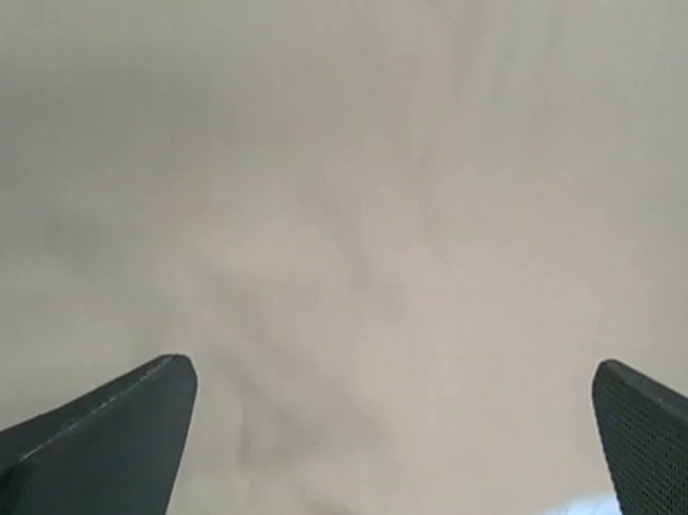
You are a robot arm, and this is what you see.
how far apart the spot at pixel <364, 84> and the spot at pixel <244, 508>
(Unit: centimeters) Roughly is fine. 17 centimeters
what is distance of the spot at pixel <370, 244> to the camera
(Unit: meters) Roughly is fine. 0.27 meters
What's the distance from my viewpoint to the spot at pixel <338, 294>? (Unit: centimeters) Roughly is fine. 27 centimeters
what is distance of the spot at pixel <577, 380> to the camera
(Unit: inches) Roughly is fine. 12 inches
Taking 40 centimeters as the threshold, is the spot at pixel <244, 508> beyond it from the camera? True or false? False
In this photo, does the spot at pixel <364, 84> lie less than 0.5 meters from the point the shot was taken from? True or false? True
